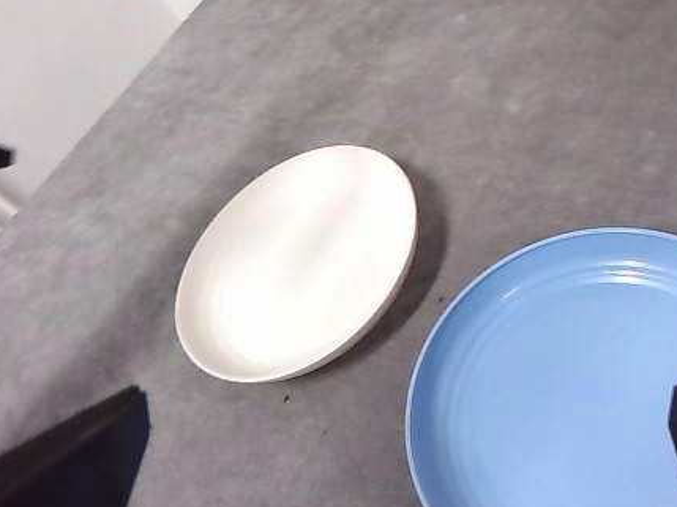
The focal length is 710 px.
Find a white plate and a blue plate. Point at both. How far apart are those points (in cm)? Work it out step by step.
White plate: pixel (299, 262), depth ≈ 53.1 cm
Blue plate: pixel (548, 479), depth ≈ 35.9 cm
Offset across the image ≈ 18.4 cm
Depth offset = 53.1 - 35.9 = 17.2 cm
Total distance = √(offset across the image² + depth offset²) = √(18.4² + 17.2²) = 25.2 cm
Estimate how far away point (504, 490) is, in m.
0.365
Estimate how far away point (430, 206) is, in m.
0.510
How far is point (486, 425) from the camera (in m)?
0.387
